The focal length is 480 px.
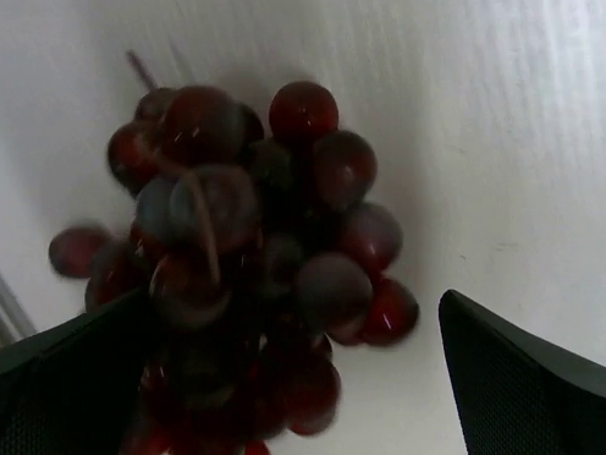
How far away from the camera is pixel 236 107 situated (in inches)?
4.77

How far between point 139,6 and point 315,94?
63 mm

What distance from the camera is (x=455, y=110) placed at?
145 mm

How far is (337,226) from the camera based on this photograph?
0.12 meters

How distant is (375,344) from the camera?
125mm

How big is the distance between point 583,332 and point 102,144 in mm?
185

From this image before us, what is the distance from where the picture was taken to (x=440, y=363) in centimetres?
18.6

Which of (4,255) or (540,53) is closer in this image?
(540,53)

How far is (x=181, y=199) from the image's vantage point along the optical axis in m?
0.10

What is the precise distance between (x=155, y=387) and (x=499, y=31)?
0.451ft

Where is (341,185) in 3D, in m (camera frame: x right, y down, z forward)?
(0.010, -0.010, 0.119)

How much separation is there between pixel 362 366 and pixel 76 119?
0.14 metres

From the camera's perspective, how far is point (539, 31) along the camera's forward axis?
132 millimetres

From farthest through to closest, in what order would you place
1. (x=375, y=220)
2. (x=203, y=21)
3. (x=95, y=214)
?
1. (x=95, y=214)
2. (x=203, y=21)
3. (x=375, y=220)

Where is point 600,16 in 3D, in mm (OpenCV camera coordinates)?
(81, -57, 128)

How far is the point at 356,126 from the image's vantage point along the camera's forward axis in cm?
15.2

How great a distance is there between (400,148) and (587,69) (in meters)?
0.06

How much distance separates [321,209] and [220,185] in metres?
0.03

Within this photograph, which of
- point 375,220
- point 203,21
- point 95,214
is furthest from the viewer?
point 95,214

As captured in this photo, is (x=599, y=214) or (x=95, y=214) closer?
(x=599, y=214)

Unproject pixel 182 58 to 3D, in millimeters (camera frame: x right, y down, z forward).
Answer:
(-37, -53, 152)

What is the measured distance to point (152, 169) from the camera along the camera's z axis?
12.6 centimetres

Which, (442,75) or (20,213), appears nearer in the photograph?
(442,75)
